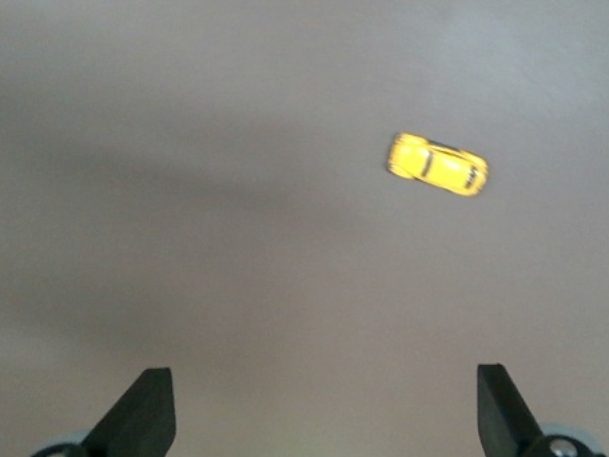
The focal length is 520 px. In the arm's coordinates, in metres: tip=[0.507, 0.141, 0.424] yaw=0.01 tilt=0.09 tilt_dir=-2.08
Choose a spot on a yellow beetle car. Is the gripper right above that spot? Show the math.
Yellow beetle car: at (448, 169)
Spot straight below the gripper: (364, 165)
Error right in the image ≈ 0.090 m
Error up in the image ≈ -0.001 m
Image right, in the arm's axes = (cos(yaw), sin(yaw)) = (cos(0.01), sin(0.01)) = (1.000, 0.010)
Image up, in the arm's axes = (-sin(yaw), cos(yaw)) = (-0.010, 1.000)
Move = error right * image right + error up * image up = 0.090 * (1.000, 0.010) + (-0.001) * (-0.010, 1.000) = (0.090, 0.000) m
Target = tip + move = (0.507, 0.141) + (0.090, 0.000) = (0.597, 0.141) m
Length of the move = sqrt(0.090^2 + 0.000^2) = 0.090 m
Lined up (within 0.02 m)? 0.090 >= 0.02, so no
